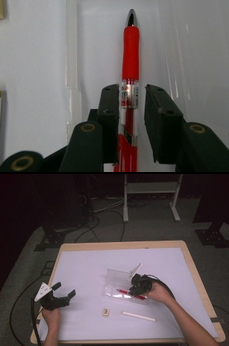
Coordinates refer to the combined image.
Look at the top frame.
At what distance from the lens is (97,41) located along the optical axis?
13.8 centimetres

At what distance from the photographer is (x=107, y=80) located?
131 mm

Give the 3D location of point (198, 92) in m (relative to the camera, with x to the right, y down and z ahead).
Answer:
(0.060, 0.004, 0.127)

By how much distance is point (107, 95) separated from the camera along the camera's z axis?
0.088 metres

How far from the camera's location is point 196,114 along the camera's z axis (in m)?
0.124

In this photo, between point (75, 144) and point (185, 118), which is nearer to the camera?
point (75, 144)

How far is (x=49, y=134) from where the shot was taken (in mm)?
126

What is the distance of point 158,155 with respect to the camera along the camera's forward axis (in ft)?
0.242

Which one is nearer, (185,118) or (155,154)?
(155,154)

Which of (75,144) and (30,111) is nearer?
(75,144)

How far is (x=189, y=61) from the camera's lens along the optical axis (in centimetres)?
13.1

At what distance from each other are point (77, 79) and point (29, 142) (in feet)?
0.182

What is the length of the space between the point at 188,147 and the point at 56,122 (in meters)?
0.094

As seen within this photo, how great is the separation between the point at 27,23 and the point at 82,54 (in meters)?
0.053

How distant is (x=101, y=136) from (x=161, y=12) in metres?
0.115

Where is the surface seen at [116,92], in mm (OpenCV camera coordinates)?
(1, 3, 90)

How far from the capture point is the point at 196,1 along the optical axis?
0.140 m
